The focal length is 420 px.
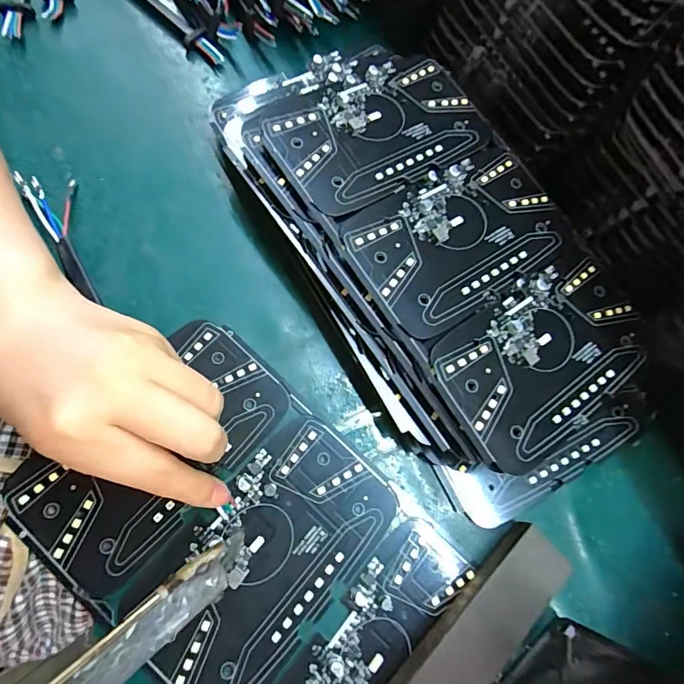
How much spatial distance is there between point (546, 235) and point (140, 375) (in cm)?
22.9

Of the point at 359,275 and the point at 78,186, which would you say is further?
the point at 78,186

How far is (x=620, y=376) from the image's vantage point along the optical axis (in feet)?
0.76

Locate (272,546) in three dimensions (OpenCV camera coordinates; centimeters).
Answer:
(-3.5, 10.3, 21.3)

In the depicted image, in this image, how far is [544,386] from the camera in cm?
22.0

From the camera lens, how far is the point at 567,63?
0.805 ft

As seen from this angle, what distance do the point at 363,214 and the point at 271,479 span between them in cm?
14.8

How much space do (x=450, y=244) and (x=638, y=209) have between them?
4.73 inches

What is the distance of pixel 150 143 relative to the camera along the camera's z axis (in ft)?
0.90

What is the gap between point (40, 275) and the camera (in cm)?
19.3

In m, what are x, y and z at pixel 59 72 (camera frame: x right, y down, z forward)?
(-0.186, -0.177, 0.279)

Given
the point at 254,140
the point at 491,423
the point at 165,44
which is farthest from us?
the point at 165,44

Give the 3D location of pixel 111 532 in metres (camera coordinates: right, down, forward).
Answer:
(-0.110, 0.091, 0.203)

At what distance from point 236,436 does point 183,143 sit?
0.632 ft

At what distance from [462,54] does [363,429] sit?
263 millimetres

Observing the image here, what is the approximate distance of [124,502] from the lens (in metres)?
0.21

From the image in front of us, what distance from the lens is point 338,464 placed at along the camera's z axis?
0.23m

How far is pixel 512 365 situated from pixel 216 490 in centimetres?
15.9

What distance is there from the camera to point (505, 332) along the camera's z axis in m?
0.22

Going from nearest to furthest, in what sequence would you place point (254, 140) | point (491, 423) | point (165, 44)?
point (491, 423)
point (254, 140)
point (165, 44)

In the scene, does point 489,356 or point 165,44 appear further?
point 165,44

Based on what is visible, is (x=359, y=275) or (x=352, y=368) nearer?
(x=359, y=275)

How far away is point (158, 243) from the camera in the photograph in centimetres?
25.5
